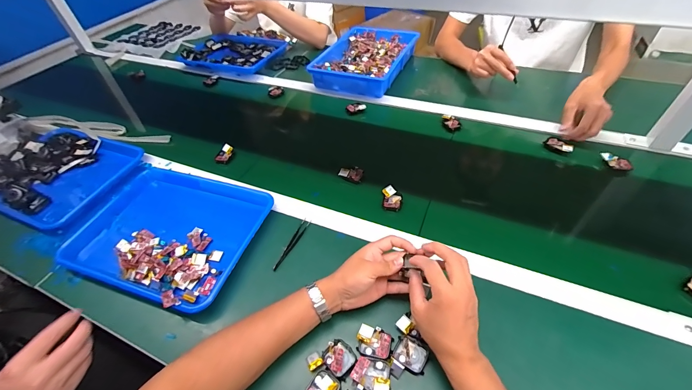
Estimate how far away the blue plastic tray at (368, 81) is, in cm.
99.0
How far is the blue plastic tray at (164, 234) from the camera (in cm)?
60.3
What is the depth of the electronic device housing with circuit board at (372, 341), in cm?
43.0
